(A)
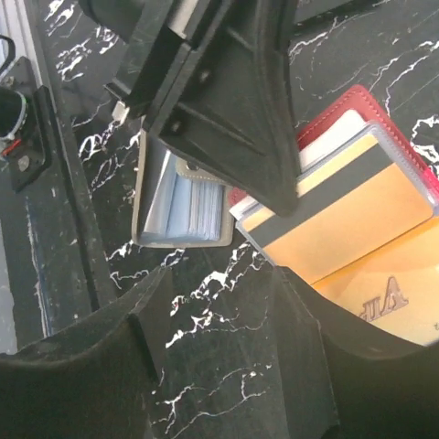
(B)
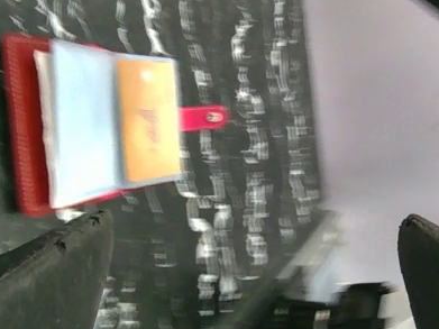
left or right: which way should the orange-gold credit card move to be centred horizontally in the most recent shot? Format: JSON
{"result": "right"}
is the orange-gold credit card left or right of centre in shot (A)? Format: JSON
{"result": "right"}
